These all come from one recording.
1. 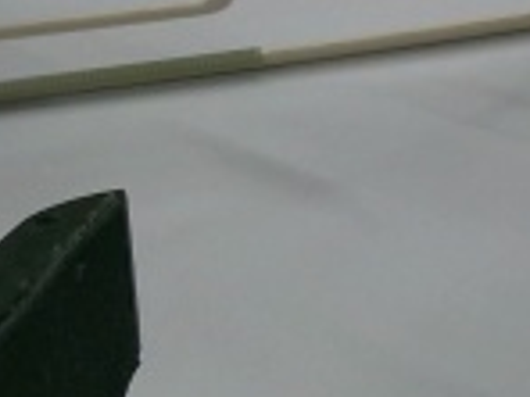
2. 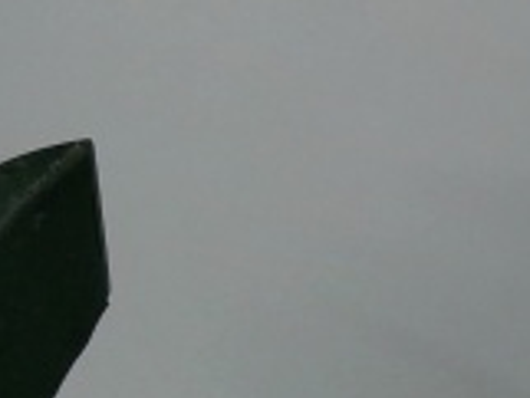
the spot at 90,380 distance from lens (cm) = 22.0
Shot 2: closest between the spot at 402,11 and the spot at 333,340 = spot at 333,340
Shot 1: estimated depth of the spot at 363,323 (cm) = 20.0
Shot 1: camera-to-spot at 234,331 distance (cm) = 20.7
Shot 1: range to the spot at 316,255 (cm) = 21.8
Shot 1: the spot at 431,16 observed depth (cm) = 28.5
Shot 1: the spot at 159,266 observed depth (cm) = 22.8
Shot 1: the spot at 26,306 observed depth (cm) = 7.7
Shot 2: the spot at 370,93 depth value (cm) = 28.2
